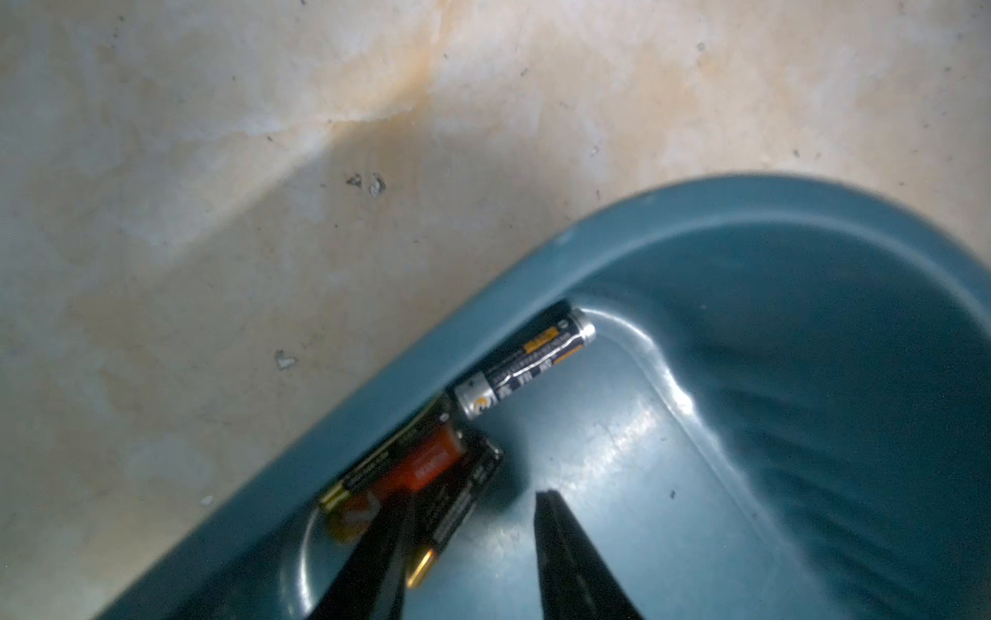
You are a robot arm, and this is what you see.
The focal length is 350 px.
Is the black-and-yellow battery @ <370, 473> leftward or rightward of the gripper?
[A] left
[B] right
[A]
Distance from the end of the fingers to the black-and-gold battery @ <460, 505>, please.
0.009 m
Which way and how far, on each of its three axes, should the hand travel to reach the black-and-silver battery @ <522, 365>?
[A] 0.011 m right, 0.031 m down and 0.019 m forward
[B] 0.011 m right, 0.031 m up and 0.019 m forward
[B]
Which way to the orange battery @ <428, 465> from the tool tip, left or right?
[A] right
[B] left
[B]
In the approach direction, what's the distance between the fingertips and the orange battery @ <428, 465>?
0.007 m
